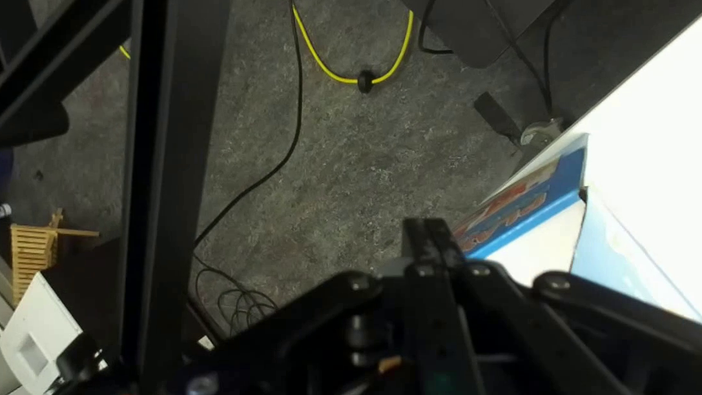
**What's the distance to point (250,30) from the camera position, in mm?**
1553 millimeters.

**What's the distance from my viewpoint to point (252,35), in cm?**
Depth: 155.3 centimeters.

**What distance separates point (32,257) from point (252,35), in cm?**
Approximately 211.1 centimeters.

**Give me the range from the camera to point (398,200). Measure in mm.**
Roughly 1512 millimeters from the viewpoint.

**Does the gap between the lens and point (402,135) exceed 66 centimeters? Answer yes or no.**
Yes

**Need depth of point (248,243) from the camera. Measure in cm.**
I'd say 190.7 centimeters.

